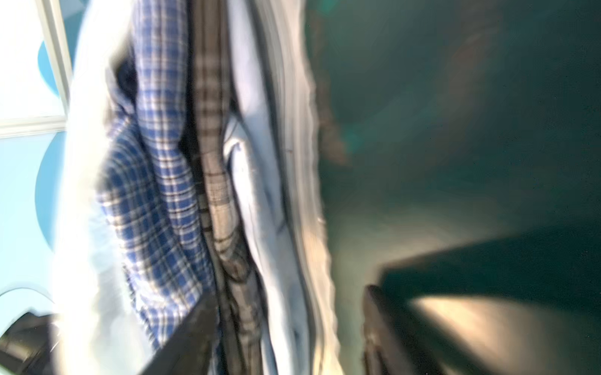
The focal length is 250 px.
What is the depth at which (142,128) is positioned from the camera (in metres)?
0.095

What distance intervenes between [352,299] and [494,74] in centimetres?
8.9

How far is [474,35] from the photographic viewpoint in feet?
0.212

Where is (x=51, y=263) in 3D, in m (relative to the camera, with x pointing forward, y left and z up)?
(0.609, 0.643, -0.183)

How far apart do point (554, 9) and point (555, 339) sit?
0.071 meters

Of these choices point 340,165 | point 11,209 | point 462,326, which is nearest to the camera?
point 462,326

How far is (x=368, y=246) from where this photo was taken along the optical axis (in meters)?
0.102

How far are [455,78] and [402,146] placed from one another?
0.074ft

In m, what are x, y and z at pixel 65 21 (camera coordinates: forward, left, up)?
(0.366, 0.389, 0.255)

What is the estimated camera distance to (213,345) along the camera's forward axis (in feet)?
0.323

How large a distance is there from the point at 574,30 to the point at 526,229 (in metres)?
0.041

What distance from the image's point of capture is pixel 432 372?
0.070 m

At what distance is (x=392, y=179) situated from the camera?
8.9cm

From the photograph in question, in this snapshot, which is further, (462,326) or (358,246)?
(358,246)

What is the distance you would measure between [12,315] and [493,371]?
89.3 cm

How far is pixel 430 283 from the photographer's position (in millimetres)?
85

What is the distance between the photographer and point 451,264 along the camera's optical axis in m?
0.080

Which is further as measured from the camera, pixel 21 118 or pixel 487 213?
pixel 21 118

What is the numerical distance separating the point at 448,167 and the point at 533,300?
36 millimetres

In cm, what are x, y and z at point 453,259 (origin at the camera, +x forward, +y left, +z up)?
(8.0, -4.4, -1.9)

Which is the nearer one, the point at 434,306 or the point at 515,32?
the point at 515,32

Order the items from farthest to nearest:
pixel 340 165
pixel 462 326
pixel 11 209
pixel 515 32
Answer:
pixel 11 209
pixel 340 165
pixel 462 326
pixel 515 32

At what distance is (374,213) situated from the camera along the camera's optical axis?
0.097 m
